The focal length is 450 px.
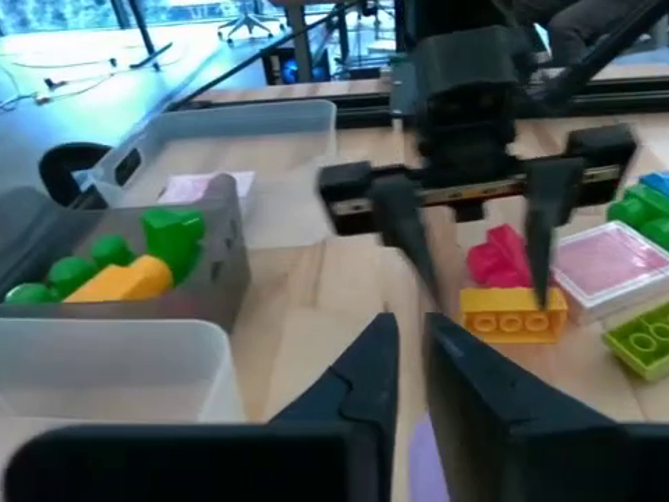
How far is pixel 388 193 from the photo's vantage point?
0.827 feet

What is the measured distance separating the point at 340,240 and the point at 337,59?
8.825 feet

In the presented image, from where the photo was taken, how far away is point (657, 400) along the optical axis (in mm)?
240

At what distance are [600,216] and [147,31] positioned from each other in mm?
4781

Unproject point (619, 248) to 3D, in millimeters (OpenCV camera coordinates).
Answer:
(211, -2, 315)

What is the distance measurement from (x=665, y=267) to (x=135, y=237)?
39.7 centimetres

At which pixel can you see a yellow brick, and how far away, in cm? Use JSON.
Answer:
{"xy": [510, 314], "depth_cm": 27.5}

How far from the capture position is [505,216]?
0.395 metres

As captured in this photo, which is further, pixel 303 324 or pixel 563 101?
pixel 563 101

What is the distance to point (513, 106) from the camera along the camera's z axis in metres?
0.239

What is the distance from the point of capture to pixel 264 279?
374mm

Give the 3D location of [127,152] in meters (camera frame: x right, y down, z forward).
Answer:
(-0.197, -0.094, 0.449)

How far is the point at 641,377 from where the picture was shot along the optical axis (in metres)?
0.241

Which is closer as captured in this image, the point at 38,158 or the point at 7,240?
the point at 7,240

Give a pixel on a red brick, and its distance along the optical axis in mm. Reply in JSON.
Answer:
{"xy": [496, 258], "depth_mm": 313}

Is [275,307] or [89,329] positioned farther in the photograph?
[275,307]

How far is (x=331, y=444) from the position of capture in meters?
0.035

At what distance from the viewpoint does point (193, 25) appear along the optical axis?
4451 mm

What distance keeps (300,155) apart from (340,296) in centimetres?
24.6
